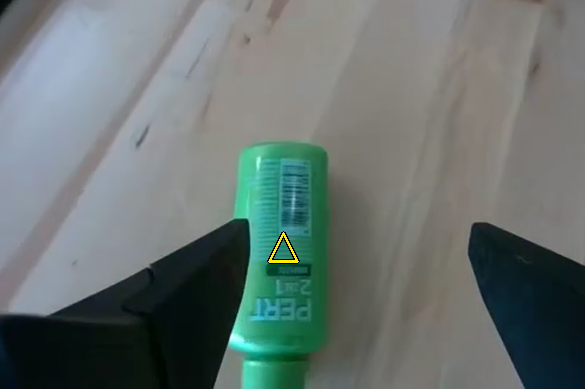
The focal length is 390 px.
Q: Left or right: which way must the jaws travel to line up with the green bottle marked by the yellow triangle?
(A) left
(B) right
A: A
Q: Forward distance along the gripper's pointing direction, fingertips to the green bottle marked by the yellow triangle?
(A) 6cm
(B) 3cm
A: B
